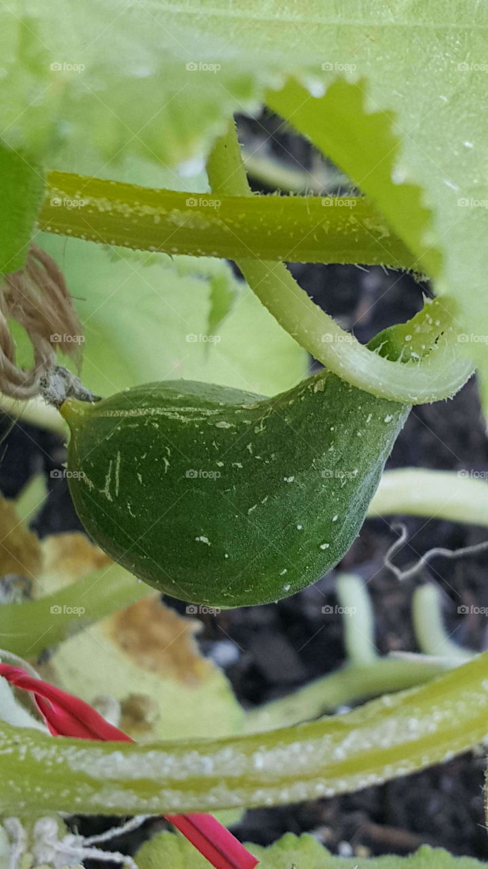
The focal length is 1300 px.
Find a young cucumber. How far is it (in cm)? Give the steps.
Location: (227, 483)
Edges: (71, 493), (381, 470)
Apparent size = √((381 - 71)² + (493 - 470)²) = 311 px
Real size ≈ 7.5 cm
Distance = focal length × real size / apparent size = 1300 × 7.5 / 311 = 31.4 cm
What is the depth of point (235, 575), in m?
0.313
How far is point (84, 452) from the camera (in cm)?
32.2
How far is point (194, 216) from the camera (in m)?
0.258
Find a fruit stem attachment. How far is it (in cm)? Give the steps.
Location: (324, 326)
Edges: (207, 168), (438, 400)
Apparent size = √((438 - 207)² + (400 - 168)²) = 327 px
Real size ≈ 6.8 cm
Distance = focal length × real size / apparent size = 1300 × 6.8 / 327 = 27.0 cm
